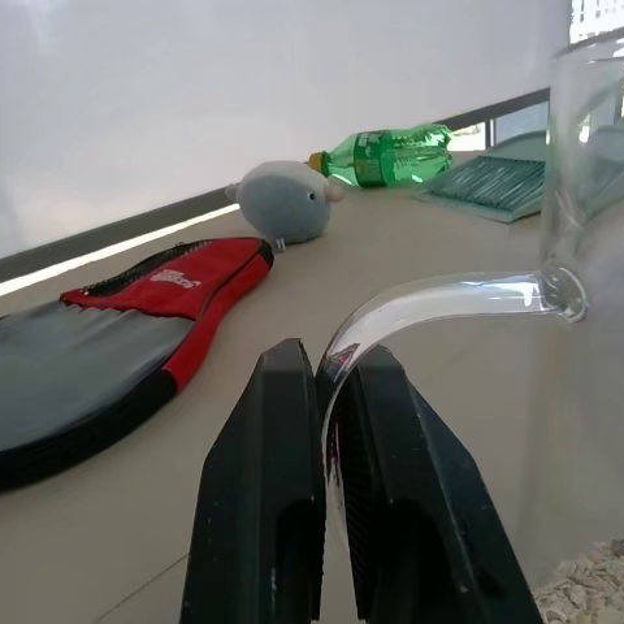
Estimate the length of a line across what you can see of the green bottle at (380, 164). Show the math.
Actual size ≈ 5.8 cm
Opposite edges: (377, 132), (383, 185)
Size in the image = sqrt((383 - 377)^2 + (185 - 132)^2) = 53 px
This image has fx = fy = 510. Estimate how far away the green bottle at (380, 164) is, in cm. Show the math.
Distance = focal length * actual size / size in the image = 510 * 5.8 / 53 = 55.8 cm
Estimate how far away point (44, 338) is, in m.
0.32
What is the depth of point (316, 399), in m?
0.07
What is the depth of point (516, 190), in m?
0.44
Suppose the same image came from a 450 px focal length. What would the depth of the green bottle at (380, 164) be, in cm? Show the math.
Distance = focal length * actual size / size in the image = 450 * 5.8 / 53 = 49.2 cm
